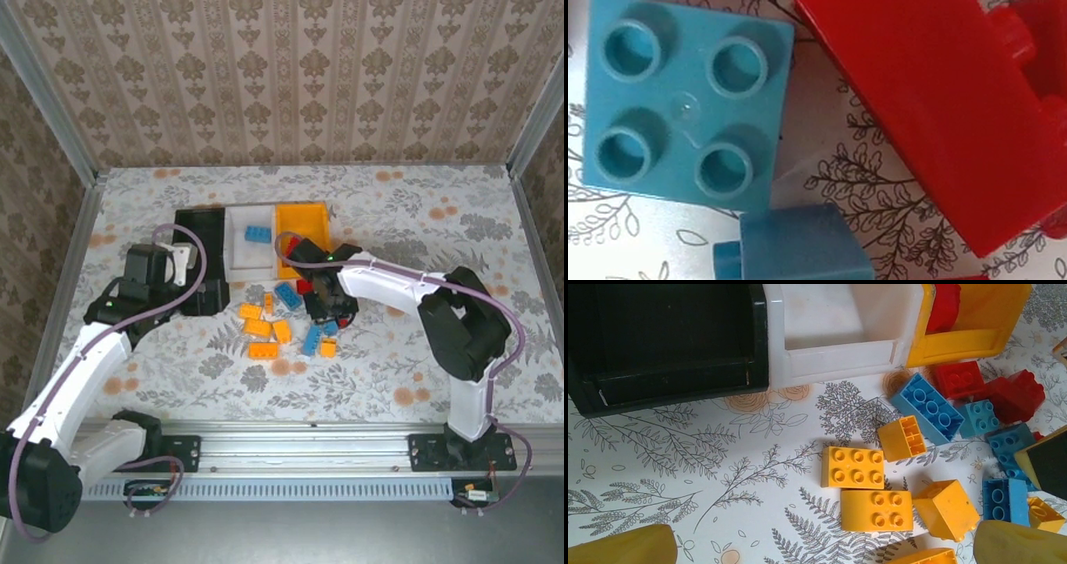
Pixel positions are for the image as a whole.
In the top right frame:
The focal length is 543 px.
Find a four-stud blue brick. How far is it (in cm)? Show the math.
Pixel: (686, 99)
Endpoints: (585, 88), (781, 120)
Size in pixels = √((781 − 585)² + (120 − 88)²) = 199 px
Physical size ≈ 3.1 cm
Distance from the camera = focal length × physical size / size in pixels = 543 × 3.1 / 199 = 8.5 cm
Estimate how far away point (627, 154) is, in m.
0.088
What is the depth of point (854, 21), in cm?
7.1
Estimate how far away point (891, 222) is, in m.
0.113
